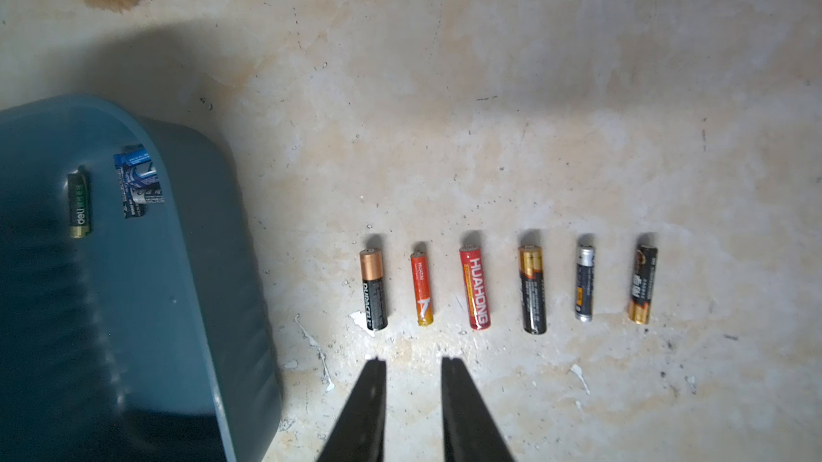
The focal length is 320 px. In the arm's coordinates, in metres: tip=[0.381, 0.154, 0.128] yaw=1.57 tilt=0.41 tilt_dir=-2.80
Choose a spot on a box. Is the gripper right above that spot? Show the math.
Box: at (82, 336)
Where the gripper would land: (432, 266)
Gap right in the picture ~ -0.257 m
Gap up in the picture ~ -0.057 m
Picture right, in the arm's axes = (cos(yaw), sin(yaw)) = (cos(1.57), sin(1.57)) = (0.001, 1.000)
Picture up, in the arm's axes = (-sin(yaw), cos(yaw)) = (-1.000, 0.001)
Move = gap right * picture right + gap up * picture up = -0.257 * (0.001, 1.000) + (-0.057) * (-1.000, 0.001) = (0.057, -0.257) m
New position = tip + move = (0.381, 0.154) + (0.057, -0.257) = (0.438, -0.103) m
Distance to move = sqrt(0.057**2 + (-0.257)**2) = 0.263 m
Lined up (within 0.02 m)? 0.263 >= 0.02, so no
